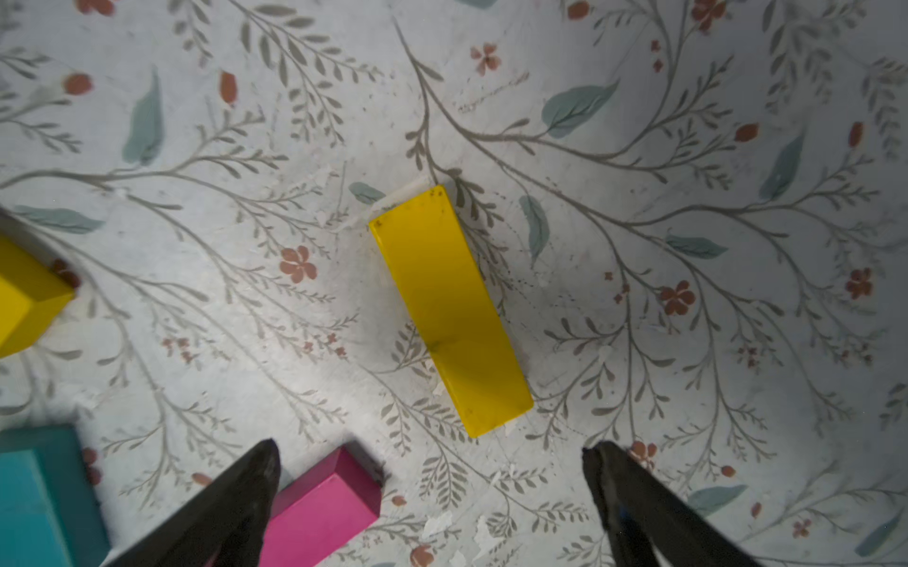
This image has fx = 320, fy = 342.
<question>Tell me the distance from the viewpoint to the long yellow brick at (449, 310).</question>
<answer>11.8 cm</answer>
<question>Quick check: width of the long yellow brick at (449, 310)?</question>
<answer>2.9 cm</answer>
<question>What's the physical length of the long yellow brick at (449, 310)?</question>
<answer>8.9 cm</answer>
